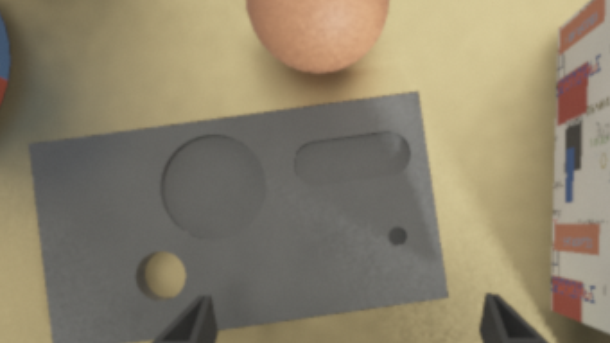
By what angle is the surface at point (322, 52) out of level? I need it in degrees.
67°.
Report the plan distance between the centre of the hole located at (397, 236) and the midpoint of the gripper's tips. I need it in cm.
3 centimetres.
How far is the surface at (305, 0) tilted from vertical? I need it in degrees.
65°.
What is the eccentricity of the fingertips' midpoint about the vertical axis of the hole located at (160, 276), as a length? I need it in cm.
6 centimetres.
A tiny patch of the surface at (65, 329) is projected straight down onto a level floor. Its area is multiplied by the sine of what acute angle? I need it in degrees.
90°.
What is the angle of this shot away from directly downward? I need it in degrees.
7°.
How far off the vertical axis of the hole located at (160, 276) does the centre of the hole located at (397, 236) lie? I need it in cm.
8 centimetres.
